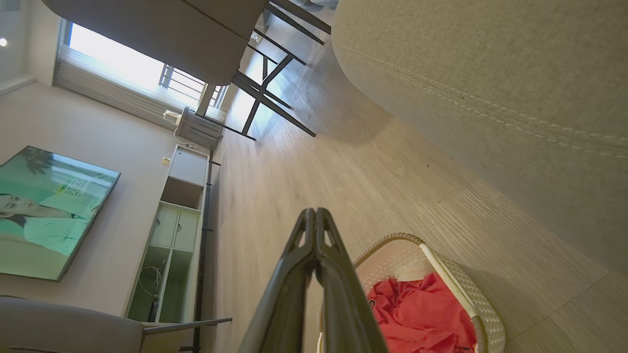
Input: Checking: how far is the surface at column 313, row 145 from my camera right now?
A: 3.6 feet
B: 2.2 feet
Output: A
Input: Checking: how far is the surface at column 410, row 22 from my camera right now?
A: 1.4 feet
B: 2.5 feet
C: 0.8 feet
D: 4.5 feet
Output: C
Input: Checking: how far is the basket at column 461, row 285 from my camera right now?
A: 0.5 feet
B: 1.1 feet
Output: B
